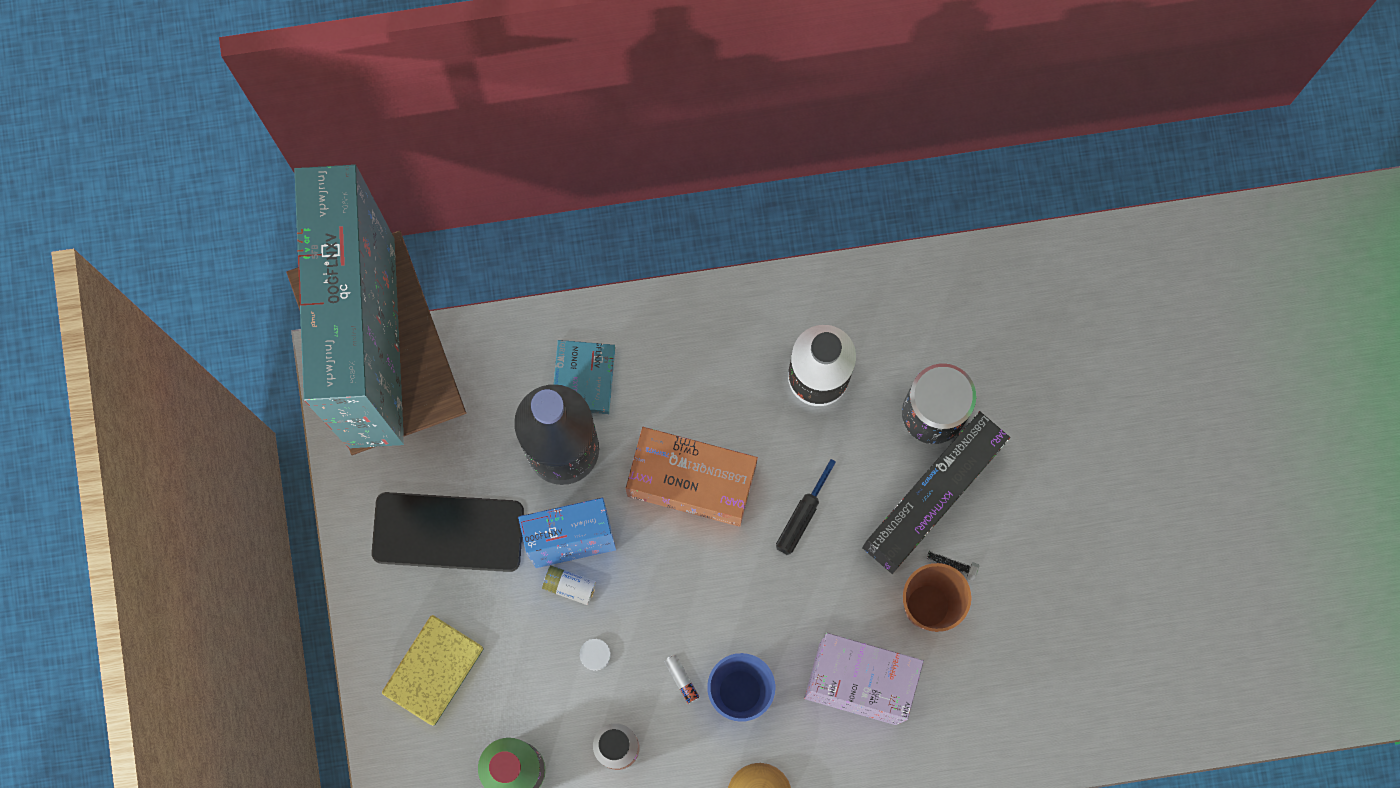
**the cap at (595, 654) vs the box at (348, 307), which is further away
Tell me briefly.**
The cap, I'd say.

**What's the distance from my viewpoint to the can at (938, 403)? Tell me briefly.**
Approximately 2.75 meters.

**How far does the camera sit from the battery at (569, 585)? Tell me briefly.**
Roughly 2.82 meters from the viewpoint.

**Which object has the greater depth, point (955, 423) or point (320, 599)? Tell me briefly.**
I'd go with point (320, 599).

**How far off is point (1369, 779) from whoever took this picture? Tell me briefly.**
3.52 meters from the camera.

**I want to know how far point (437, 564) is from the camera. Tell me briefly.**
Point (437, 564) sits about 2.84 meters away.

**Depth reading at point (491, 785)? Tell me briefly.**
Depth: 2.68 meters.

